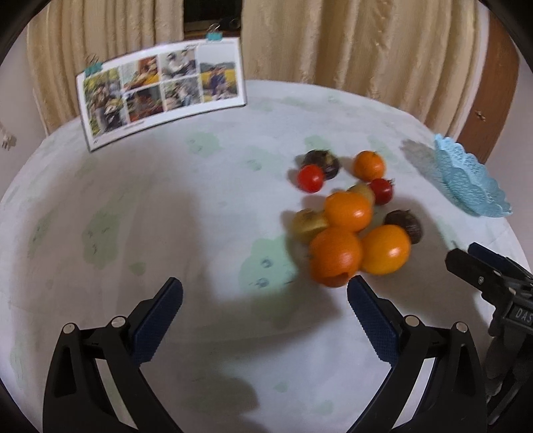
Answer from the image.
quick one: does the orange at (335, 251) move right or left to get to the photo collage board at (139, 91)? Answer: left
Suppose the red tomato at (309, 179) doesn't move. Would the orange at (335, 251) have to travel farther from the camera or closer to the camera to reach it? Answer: farther
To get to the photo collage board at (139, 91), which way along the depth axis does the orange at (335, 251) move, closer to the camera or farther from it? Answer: farther
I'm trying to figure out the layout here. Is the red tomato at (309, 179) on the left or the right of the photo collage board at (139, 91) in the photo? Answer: right
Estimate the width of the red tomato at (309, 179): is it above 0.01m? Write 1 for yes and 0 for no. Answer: 1
